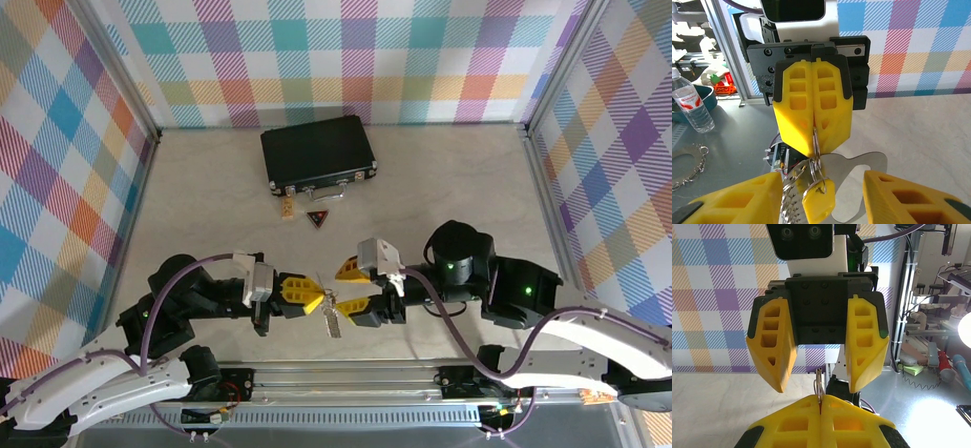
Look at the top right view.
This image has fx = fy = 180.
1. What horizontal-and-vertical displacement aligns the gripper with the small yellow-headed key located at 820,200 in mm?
1 millimetre left, then 27 millimetres down
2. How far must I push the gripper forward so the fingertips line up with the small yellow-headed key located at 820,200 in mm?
10 millimetres
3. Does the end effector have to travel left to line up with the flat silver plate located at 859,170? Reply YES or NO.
NO
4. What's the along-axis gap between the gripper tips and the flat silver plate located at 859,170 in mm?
316 millimetres
